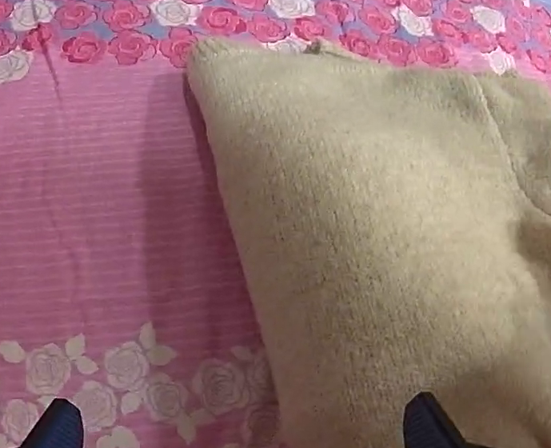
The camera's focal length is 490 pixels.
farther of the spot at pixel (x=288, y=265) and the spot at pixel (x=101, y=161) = the spot at pixel (x=101, y=161)
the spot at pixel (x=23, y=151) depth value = 26 centimetres
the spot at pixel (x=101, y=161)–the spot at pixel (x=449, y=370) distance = 21 centimetres
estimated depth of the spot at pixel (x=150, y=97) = 29 centimetres
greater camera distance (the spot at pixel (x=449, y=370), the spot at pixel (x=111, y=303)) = the spot at pixel (x=111, y=303)
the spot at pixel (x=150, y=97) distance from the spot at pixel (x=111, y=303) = 13 centimetres
